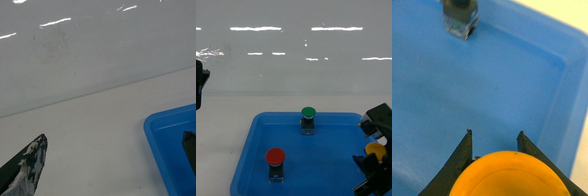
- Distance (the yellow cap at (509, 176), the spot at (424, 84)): 15.1cm
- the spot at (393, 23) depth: 21.3cm
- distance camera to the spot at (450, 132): 16.5cm
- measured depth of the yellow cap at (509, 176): 6.2cm
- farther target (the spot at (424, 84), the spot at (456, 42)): the spot at (456, 42)
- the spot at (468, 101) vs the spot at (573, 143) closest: the spot at (573, 143)
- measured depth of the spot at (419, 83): 18.1cm
